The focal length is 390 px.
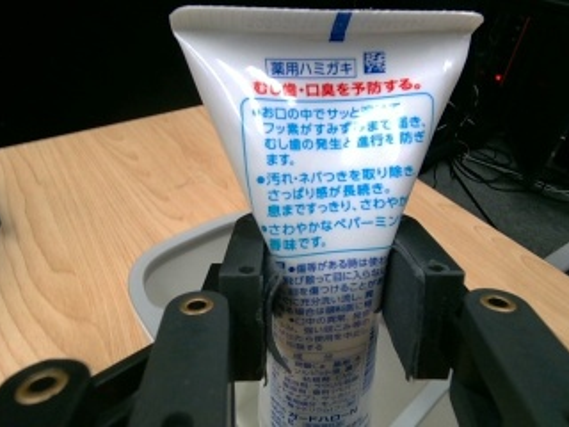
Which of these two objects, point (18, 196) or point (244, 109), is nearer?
point (244, 109)

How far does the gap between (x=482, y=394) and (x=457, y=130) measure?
76.66 inches

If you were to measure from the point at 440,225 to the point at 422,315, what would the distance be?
1.061 feet

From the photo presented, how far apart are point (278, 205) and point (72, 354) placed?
0.761ft

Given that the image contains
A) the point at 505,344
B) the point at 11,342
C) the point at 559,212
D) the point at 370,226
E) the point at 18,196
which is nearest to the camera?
the point at 505,344

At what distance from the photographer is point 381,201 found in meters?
0.082

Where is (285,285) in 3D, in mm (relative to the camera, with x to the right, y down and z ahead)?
(0, 16, 86)

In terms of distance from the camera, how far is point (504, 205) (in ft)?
5.347

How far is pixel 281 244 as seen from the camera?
0.083 m

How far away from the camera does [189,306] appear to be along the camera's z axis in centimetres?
7.0

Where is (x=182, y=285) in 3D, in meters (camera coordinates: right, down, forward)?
(-0.046, 0.033, 0.177)

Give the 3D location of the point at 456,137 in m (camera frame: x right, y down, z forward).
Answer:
(0.813, -0.358, 1.812)

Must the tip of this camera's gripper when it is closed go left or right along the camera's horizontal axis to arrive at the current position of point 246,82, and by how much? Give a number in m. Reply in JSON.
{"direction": "left", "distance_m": 0.018}

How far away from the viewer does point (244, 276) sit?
73 mm

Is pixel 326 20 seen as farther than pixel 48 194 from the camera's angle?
No

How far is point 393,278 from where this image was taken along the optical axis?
86 mm

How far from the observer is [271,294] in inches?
3.25

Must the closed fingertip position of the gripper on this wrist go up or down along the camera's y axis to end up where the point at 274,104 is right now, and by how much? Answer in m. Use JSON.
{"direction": "up", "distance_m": 0.028}

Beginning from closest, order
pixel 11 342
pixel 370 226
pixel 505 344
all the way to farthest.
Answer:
1. pixel 505 344
2. pixel 370 226
3. pixel 11 342

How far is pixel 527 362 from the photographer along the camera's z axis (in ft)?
0.179

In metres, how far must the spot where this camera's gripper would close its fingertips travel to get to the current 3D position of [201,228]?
0.083

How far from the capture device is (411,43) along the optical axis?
0.247ft

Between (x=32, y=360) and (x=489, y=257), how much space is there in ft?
1.179

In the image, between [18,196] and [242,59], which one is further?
[18,196]

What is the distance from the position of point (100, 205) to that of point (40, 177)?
0.272ft

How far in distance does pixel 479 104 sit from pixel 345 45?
2036 mm

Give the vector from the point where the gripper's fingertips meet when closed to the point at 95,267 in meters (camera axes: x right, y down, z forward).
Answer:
(-0.158, 0.036, 0.191)
